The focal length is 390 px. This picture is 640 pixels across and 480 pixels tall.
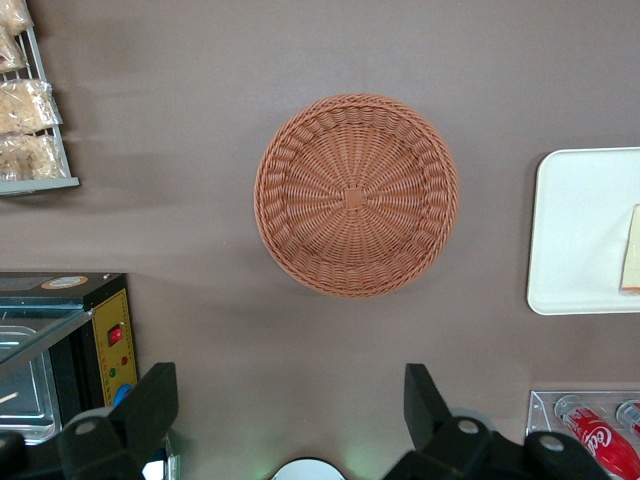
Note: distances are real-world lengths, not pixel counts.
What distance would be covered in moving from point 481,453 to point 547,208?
60.6 cm

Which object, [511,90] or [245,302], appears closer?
[511,90]

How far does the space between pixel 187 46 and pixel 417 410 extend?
0.61m

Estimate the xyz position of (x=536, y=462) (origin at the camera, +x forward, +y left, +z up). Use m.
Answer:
(0.091, -0.051, -0.052)

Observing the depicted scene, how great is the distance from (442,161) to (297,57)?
260 millimetres

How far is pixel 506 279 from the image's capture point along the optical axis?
63.3cm

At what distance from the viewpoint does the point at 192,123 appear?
593 mm

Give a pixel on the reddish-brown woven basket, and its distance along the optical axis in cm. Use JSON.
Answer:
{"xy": [356, 195], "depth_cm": 59.6}

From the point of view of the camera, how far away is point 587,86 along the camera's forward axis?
56.4 centimetres

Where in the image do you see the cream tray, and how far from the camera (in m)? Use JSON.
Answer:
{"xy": [575, 230], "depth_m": 0.610}

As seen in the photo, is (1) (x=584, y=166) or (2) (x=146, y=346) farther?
(2) (x=146, y=346)

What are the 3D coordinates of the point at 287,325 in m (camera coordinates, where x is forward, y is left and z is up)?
(0.663, 0.060, -0.137)

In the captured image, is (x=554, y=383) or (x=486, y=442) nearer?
(x=486, y=442)

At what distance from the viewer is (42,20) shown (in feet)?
1.86

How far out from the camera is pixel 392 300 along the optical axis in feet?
2.12

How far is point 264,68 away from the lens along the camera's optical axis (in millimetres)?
572

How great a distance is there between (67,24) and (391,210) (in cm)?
55.2

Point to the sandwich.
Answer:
[632, 262]

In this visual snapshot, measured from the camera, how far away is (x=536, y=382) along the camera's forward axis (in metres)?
0.67

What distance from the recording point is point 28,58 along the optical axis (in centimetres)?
57.1
